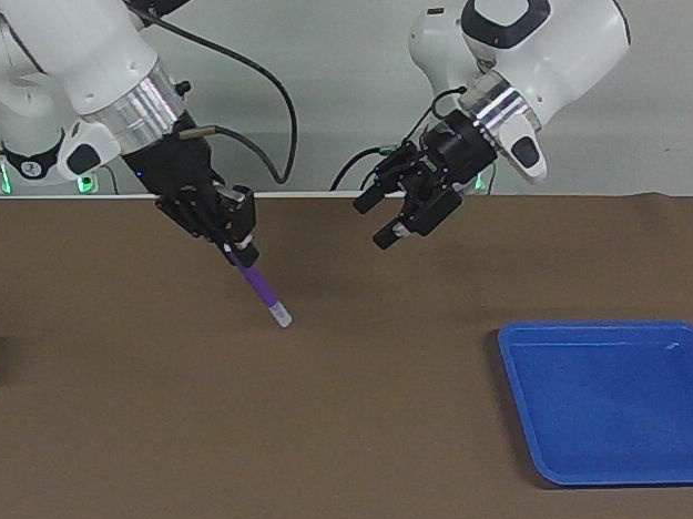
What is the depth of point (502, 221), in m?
1.213
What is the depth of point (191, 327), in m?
1.073
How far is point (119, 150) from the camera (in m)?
0.597
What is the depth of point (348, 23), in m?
1.663
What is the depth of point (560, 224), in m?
1.210
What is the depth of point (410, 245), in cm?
117.9
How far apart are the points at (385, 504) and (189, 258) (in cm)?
51.7
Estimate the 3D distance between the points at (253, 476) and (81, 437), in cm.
24.9
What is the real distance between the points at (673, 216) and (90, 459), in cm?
110.0
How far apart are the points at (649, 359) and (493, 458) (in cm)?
32.1
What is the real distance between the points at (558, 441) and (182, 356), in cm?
55.8
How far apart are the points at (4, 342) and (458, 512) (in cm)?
70.9
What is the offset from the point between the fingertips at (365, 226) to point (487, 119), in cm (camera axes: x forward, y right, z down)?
-9.8, 11.5, -10.1
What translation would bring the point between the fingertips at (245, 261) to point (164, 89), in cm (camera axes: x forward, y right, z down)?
-15.5, -6.8, -13.2
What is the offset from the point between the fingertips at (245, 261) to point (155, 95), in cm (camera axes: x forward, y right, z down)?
-16.1, -7.5, -12.4
